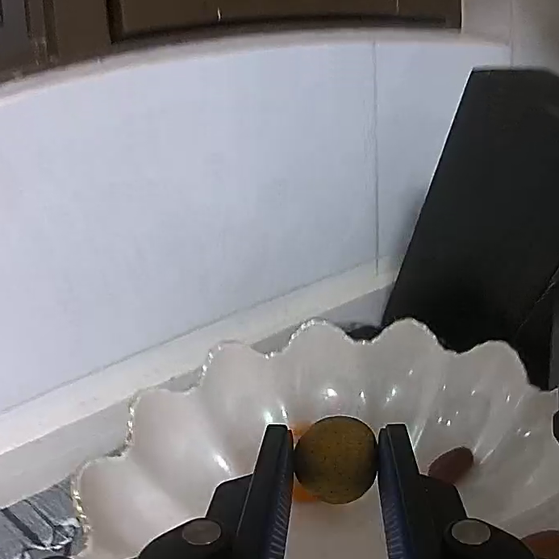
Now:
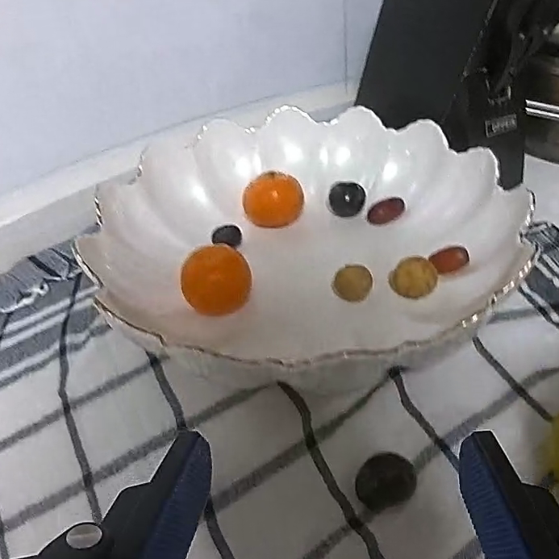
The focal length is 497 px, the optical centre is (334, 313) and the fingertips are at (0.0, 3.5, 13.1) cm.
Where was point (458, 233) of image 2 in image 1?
[547, 508]
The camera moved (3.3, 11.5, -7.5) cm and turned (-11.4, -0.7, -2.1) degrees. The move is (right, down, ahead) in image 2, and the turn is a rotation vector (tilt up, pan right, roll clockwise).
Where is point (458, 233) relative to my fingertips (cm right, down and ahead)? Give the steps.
Same point in image 1: (547, 508)
Lens distortion: too large to triangulate
Depth: about 33.6 cm
Right of the camera: about 8.6 cm
Down from the camera: about -5.5 cm
From the fingertips = (right, down, depth) - fingertips = (8.6, -5.5, 33.6) - (0.0, 3.5, 13.1) = (8.6, -9.0, 20.5) cm
Between the fingers? no
